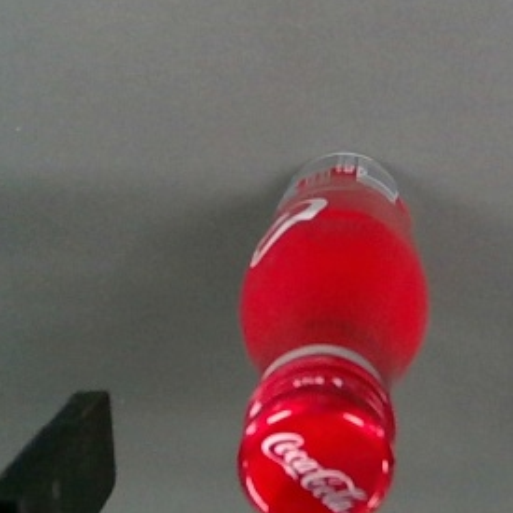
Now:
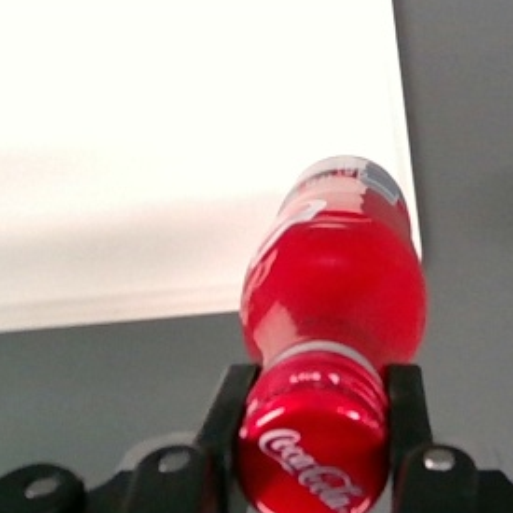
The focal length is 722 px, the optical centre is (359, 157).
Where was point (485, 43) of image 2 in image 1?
out of view
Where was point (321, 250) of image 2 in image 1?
moved
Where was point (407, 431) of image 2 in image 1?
on the gripper
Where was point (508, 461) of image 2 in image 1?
out of view
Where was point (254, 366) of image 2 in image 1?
on the gripper
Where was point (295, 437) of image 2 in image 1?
moved
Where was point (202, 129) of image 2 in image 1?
out of view
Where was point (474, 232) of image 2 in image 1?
out of view
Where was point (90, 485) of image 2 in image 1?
on the gripper
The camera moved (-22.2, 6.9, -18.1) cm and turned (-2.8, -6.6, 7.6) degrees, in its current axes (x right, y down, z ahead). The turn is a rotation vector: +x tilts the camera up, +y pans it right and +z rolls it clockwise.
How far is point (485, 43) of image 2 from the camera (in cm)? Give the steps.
Same point in image 1: out of view, so can't triangulate
Depth: about 49.4 cm
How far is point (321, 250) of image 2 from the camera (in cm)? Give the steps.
Same point in image 1: it moved, so can't triangulate
Depth: about 18.7 cm
